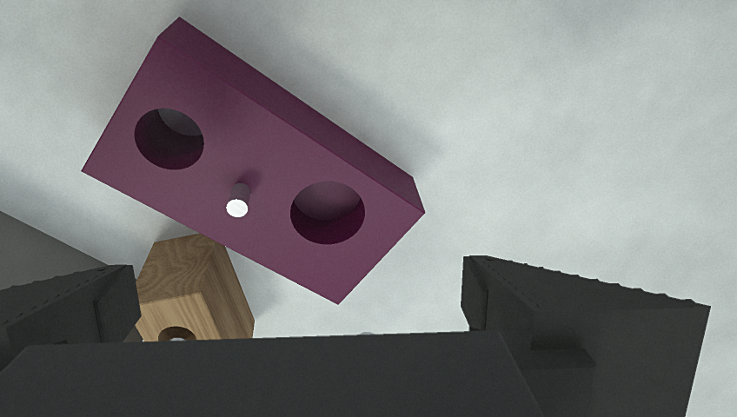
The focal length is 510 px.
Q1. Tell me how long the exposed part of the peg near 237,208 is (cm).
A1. 1.3

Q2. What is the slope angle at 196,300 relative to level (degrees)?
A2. 1

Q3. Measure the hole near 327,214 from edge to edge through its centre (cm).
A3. 3.1

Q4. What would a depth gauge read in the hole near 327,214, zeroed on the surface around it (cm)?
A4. 1.9

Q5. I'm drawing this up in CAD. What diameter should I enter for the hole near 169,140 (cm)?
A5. 2.5

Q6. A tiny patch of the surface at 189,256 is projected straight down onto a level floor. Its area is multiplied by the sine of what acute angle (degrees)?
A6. 0

